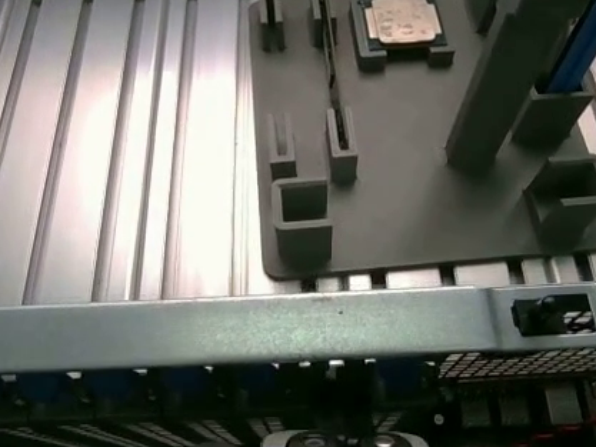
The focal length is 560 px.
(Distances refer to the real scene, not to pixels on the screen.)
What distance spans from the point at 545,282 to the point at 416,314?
21.9 cm

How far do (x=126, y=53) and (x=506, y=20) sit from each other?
0.913 feet

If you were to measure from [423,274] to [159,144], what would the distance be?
191 millimetres

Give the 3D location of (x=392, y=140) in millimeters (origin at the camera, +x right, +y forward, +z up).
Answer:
(61, 364, 54)

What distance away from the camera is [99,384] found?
6.40 inches

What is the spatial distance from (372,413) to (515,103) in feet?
0.645

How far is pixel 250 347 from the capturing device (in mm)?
135

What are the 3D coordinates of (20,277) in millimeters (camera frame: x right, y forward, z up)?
(-163, 332, -32)

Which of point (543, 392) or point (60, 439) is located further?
point (543, 392)

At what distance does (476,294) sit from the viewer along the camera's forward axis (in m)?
0.139

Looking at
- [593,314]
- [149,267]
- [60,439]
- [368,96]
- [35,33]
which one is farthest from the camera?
[35,33]

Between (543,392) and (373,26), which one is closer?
(543,392)

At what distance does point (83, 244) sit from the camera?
341 mm

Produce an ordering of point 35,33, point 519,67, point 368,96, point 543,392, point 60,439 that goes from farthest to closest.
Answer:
point 35,33 > point 368,96 > point 519,67 > point 543,392 > point 60,439

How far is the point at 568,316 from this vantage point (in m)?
0.137

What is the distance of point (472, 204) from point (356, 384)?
201 millimetres

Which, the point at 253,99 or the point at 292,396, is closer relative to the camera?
the point at 292,396

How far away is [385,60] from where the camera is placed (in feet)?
1.272

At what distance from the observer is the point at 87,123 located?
38.4 cm

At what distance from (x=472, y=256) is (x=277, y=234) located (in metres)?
0.115

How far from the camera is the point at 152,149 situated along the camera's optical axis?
0.374 m

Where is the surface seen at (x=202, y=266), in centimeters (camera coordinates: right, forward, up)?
(-5.6, 33.3, -2.5)

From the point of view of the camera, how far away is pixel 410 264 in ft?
1.068
